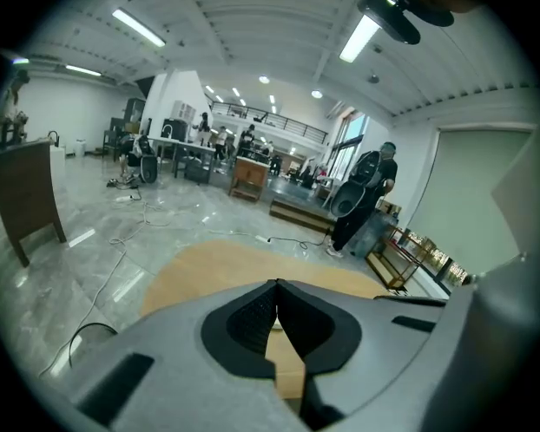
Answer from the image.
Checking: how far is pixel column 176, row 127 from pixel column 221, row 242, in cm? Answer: around 378.4cm
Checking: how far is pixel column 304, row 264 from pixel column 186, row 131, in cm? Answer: around 424.2cm
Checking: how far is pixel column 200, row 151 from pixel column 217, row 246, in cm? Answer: around 256.2cm
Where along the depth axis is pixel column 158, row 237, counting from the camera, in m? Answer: around 0.944m
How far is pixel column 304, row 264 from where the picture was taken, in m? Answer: around 0.557m
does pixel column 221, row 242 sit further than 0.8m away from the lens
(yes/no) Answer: no
